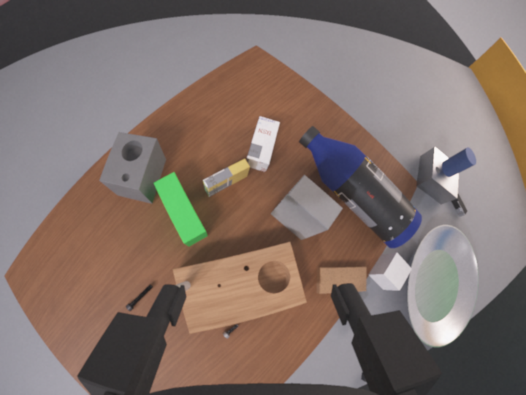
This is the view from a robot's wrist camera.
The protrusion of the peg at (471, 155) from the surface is 0.060 metres.
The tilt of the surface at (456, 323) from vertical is 58°.
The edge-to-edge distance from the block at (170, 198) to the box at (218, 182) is 0.026 metres.
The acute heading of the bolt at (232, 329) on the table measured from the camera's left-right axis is 42°.
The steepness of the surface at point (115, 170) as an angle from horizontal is 0°.
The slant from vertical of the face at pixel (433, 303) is 90°.
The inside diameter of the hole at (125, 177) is 0.010 metres.
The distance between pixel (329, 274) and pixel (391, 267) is 0.085 metres.
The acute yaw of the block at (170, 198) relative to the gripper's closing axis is 58°.
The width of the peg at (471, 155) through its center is 0.032 metres.
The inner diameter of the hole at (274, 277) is 0.036 metres.
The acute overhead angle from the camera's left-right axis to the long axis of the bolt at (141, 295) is 47°.
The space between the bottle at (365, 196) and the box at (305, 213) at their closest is 0.042 metres.
